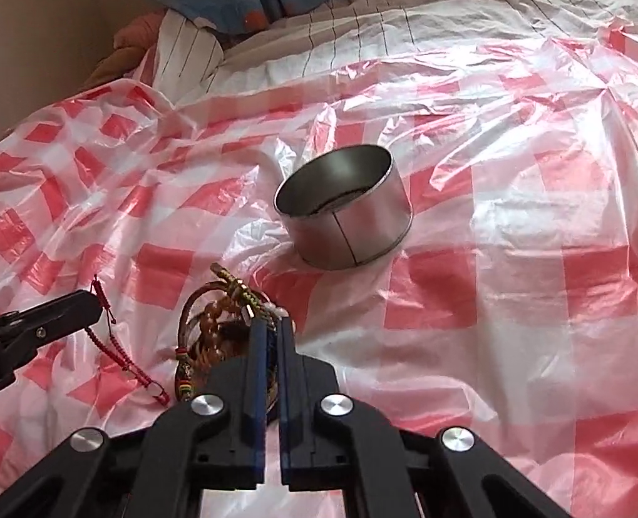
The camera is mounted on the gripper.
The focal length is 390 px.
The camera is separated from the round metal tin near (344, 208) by 25.0 centimeters.
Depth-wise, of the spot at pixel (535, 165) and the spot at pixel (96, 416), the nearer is the spot at pixel (96, 416).
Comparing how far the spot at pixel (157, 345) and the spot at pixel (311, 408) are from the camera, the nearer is the spot at pixel (311, 408).
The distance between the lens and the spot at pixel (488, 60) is 45.3 centimeters.
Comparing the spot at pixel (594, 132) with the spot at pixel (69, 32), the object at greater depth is the spot at pixel (69, 32).
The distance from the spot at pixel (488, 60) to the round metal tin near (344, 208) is 38.8 centimeters.
